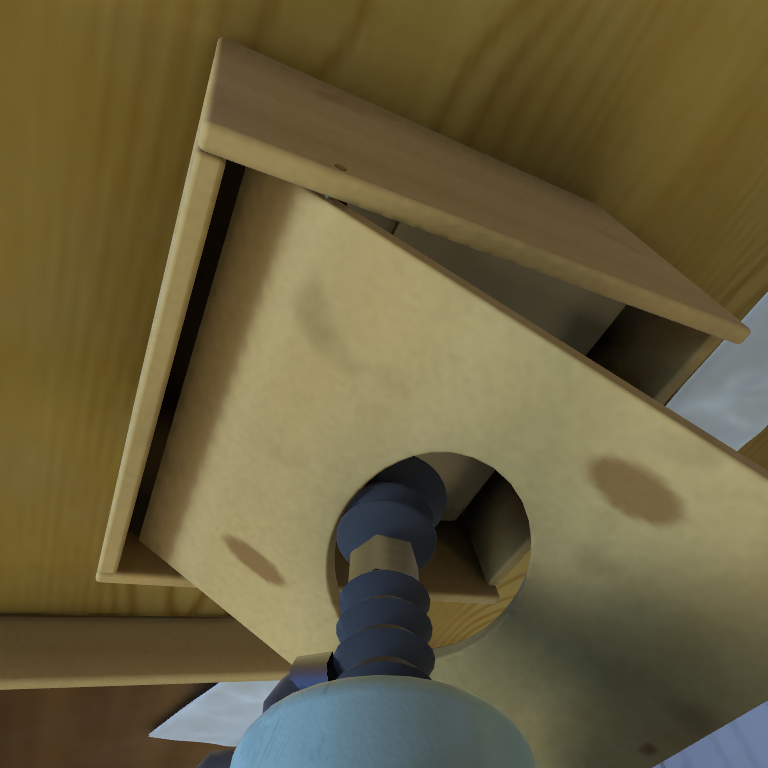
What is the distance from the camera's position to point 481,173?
0.14 m

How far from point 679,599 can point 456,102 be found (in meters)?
0.14

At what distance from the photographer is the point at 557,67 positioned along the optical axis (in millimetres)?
156

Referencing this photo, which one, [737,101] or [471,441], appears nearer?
[471,441]

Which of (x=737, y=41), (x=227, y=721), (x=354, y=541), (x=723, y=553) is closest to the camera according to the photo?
(x=723, y=553)

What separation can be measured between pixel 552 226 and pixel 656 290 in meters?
0.03

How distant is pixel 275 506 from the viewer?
12.2 centimetres

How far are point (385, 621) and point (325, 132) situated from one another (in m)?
0.09

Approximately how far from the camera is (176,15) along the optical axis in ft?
0.43

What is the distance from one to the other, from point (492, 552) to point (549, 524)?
0.338 ft

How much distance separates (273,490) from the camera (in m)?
0.12

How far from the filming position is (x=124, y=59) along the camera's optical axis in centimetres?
13.6

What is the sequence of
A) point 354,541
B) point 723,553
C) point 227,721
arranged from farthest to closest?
point 227,721 > point 354,541 > point 723,553

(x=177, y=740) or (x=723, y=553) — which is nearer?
(x=723, y=553)

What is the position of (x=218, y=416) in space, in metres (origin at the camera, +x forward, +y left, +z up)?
(0.119, 0.035, -0.007)

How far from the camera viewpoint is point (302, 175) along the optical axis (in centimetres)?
8.7

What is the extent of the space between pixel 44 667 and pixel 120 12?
265 mm

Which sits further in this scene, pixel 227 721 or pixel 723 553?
pixel 227 721

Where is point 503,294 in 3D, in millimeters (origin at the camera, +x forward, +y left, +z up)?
(143, -31, 23)

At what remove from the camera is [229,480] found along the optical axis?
4.91 inches

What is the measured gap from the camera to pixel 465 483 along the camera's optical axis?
190 mm

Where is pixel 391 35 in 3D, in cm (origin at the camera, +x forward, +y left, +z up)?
(14.3, -0.2, 9.0)

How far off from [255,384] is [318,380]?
15 millimetres
